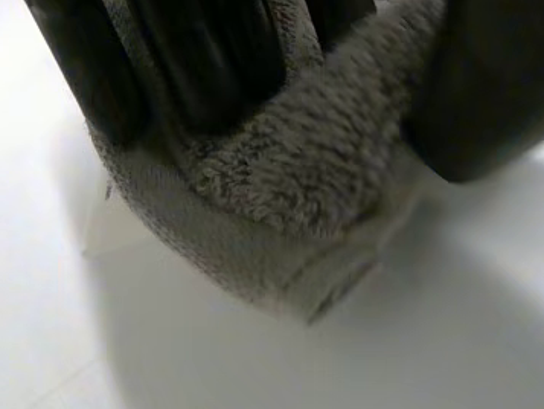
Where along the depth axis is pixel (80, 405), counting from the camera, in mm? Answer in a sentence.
The depth of pixel (80, 405) is 144 mm.
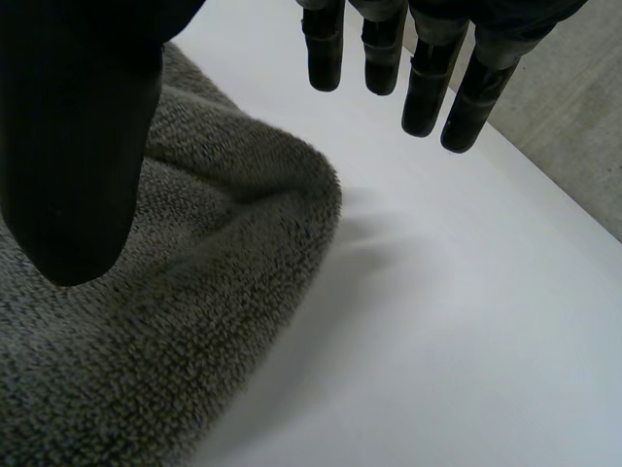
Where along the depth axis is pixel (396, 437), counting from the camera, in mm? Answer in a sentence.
The depth of pixel (396, 437) is 151 mm.
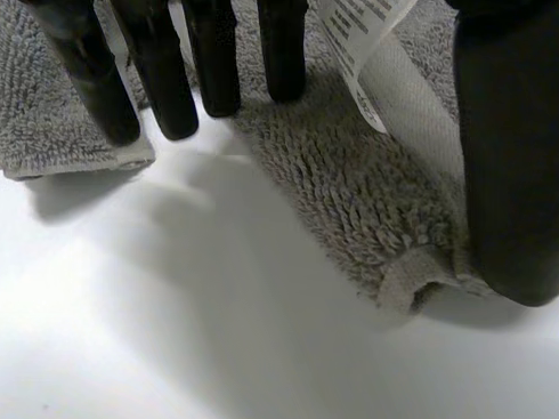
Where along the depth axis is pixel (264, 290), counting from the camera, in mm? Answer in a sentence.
The depth of pixel (264, 290) is 143 mm.
